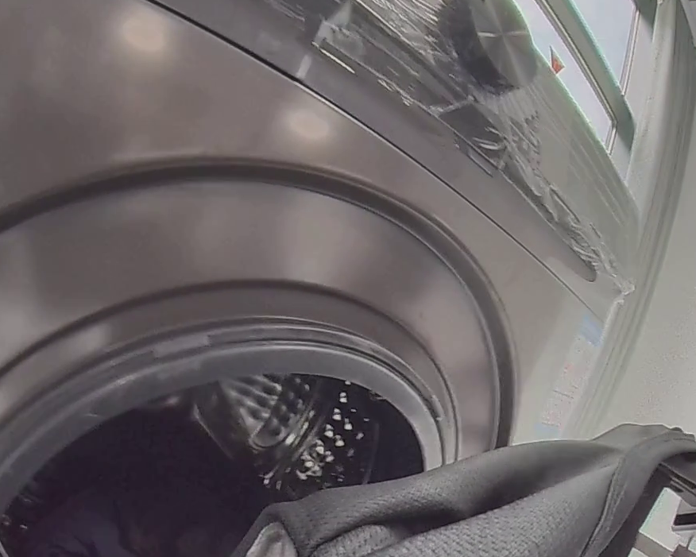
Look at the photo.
Which of the two, the spot at (636, 328) or the spot at (78, 110), is further from the camera?
=> The spot at (636, 328)
Taking 20 centimetres as the threshold, is the spot at (26, 278) beyond it from the camera?
=> No
Does the spot at (78, 188) appear deeper in the image than the spot at (90, 555)?
=> No
